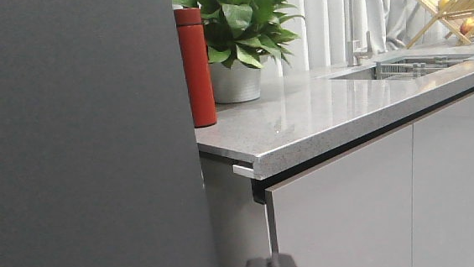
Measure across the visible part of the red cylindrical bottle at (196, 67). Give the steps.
Real span ≈ 23.2 cm
Opposite edges: (186, 8), (207, 125)
Apparent span = √((207 - 186)² + (125 - 8)²) = 119 px
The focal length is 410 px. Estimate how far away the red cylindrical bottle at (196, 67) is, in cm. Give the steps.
Depth = focal length · real span / apparent span = 410 · 23.2 / 119 = 79.9 cm
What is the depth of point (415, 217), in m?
1.103
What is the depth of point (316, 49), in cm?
168.2
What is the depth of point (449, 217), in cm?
127.7
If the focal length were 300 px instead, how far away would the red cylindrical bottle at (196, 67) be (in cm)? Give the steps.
Depth = focal length · real span / apparent span = 300 · 23.2 / 119 = 58.5 cm
